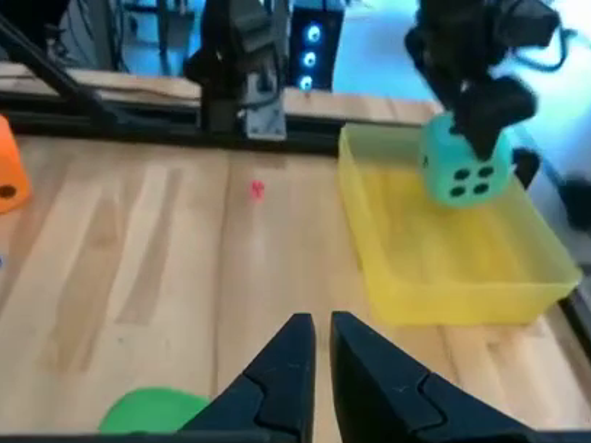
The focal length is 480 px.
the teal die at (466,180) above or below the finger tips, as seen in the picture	above
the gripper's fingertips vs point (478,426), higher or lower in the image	higher
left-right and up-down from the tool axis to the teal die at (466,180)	18 cm to the right, then 4 cm down
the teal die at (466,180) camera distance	50 cm
